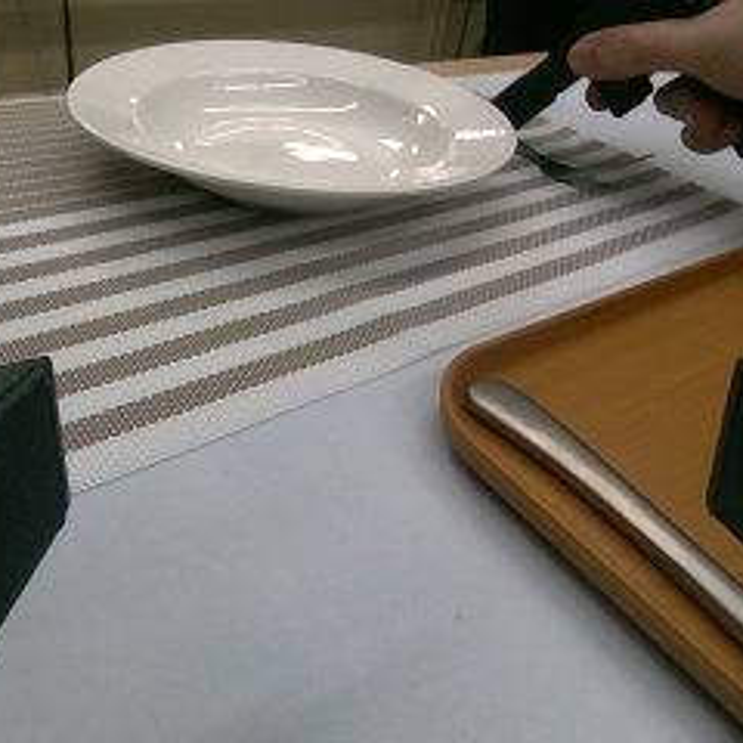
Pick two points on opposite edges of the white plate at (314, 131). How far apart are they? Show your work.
Physical size ≈ 20.0 cm
Edges: (68, 99), (510, 154)
Size in the image = √((510 − 68)² + (154 − 99)²) = 445 px
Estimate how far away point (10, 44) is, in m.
1.340
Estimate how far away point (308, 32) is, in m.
1.740
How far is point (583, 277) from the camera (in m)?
0.292
